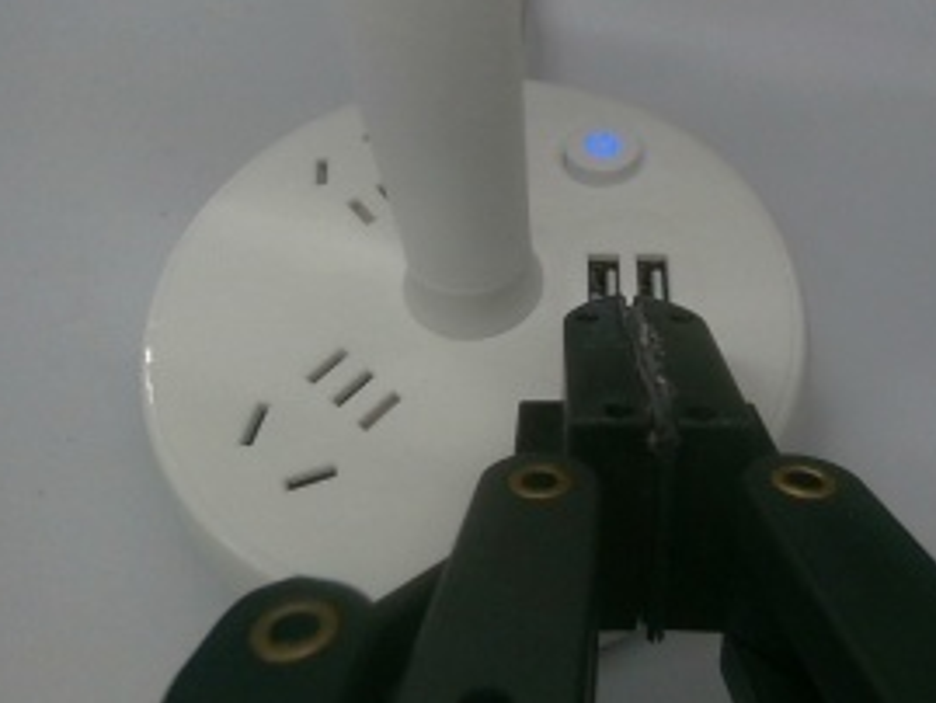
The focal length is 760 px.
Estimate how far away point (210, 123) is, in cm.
20.1
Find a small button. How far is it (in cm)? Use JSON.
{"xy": [600, 151], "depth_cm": 14.9}
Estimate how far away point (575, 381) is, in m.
0.086
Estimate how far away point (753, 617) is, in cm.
7.3
